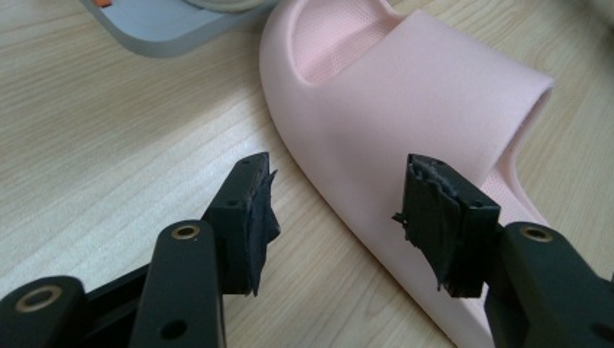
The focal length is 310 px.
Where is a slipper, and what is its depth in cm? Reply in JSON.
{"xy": [387, 87], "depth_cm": 13.0}
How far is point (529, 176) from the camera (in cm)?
23.0
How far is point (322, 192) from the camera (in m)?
0.162
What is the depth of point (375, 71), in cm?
13.2
